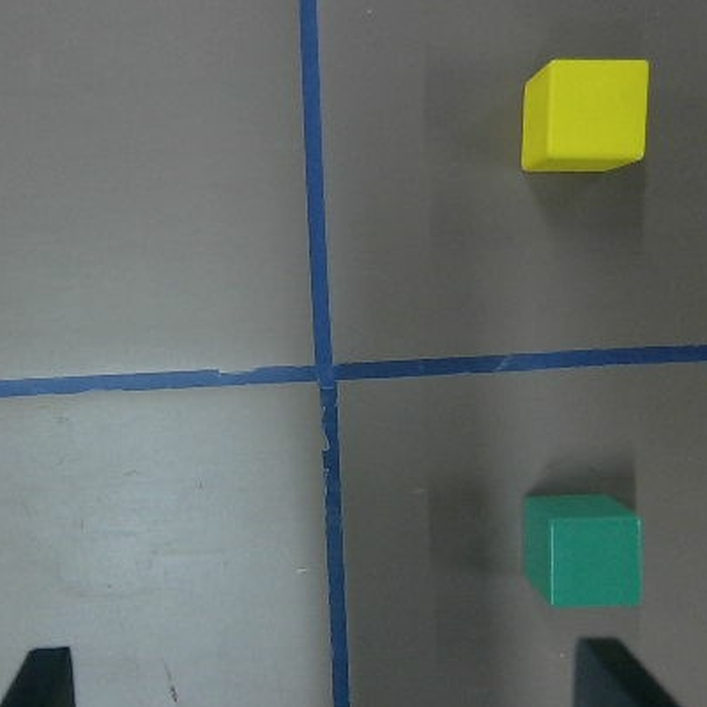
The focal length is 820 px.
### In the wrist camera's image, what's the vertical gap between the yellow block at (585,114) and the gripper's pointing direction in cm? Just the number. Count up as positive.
+15.6

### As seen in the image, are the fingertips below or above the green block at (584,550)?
below

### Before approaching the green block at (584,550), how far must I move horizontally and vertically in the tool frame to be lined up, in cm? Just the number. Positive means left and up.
(-16.1, -7.1)

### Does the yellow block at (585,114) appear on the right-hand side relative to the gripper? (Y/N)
Y

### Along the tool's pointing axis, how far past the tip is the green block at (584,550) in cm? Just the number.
27.1

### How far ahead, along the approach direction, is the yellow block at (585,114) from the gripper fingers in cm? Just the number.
27.8

